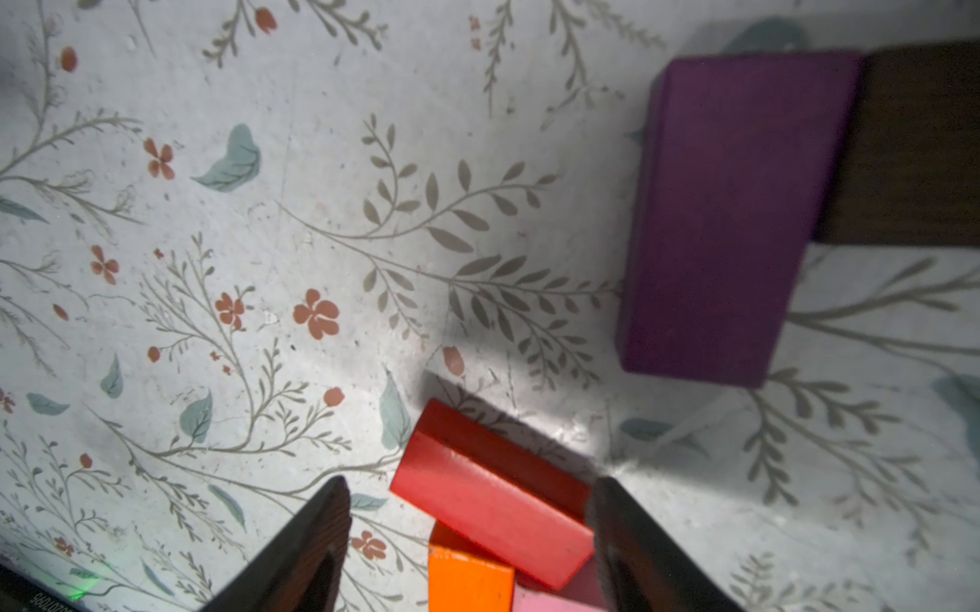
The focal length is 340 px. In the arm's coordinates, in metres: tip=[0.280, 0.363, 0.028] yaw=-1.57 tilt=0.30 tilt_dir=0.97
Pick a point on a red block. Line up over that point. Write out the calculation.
Red block: pixel (493, 509)
Spot straight below the gripper: (481, 484)
Gap right in the picture ≈ 0.003 m
Gap up in the picture ≈ -0.008 m
Picture right, in the arm's axes = (cos(yaw), sin(yaw)) = (cos(-1.57), sin(-1.57)) = (0.001, -1.000)
Picture up, in the arm's axes = (-sin(yaw), cos(yaw)) = (1.000, 0.001)
Move = gap right * picture right + gap up * picture up = 0.003 * (0.001, -1.000) + (-0.008) * (1.000, 0.001) = (-0.008, -0.003) m
Goal = tip + move = (0.280, 0.363) + (-0.008, -0.003) = (0.272, 0.360) m
Distance to move = sqrt((-0.008)^2 + (-0.003)^2) = 0.009 m
Lined up already (within 0.02 m)? 0.009 < 0.02, so yes
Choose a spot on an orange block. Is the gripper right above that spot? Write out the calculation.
Orange block: pixel (470, 580)
Spot straight below the gripper: (481, 484)
Gap right in the picture ≈ -0.004 m
Gap up in the picture ≈ -0.039 m
Picture right, in the arm's axes = (cos(yaw), sin(yaw)) = (cos(-1.57), sin(-1.57)) = (0.001, -1.000)
Picture up, in the arm's axes = (-sin(yaw), cos(yaw)) = (1.000, 0.001)
Move = gap right * picture right + gap up * picture up = -0.004 * (0.001, -1.000) + (-0.039) * (1.000, 0.001) = (-0.039, 0.004) m
Goal = tip + move = (0.280, 0.363) + (-0.039, 0.004) = (0.241, 0.367) m
Distance to move = sqrt((-0.039)^2 + 0.004^2) = 0.039 m
Lined up (within 0.02 m)? 0.039 >= 0.02, so no
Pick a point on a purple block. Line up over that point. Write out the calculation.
Purple block: pixel (731, 212)
Spot straight below the gripper: (481, 484)
Gap right in the picture ≈ 0.048 m
Gap up in the picture ≈ 0.072 m
Picture right, in the arm's axes = (cos(yaw), sin(yaw)) = (cos(-1.57), sin(-1.57)) = (0.001, -1.000)
Picture up, in the arm's axes = (-sin(yaw), cos(yaw)) = (1.000, 0.001)
Move = gap right * picture right + gap up * picture up = 0.048 * (0.001, -1.000) + 0.072 * (1.000, 0.001) = (0.072, -0.048) m
Goal = tip + move = (0.280, 0.363) + (0.072, -0.048) = (0.352, 0.315) m
Distance to move = sqrt(0.072^2 + (-0.048)^2) = 0.087 m
Lined up already (within 0.02 m)? 0.087 >= 0.02, so no
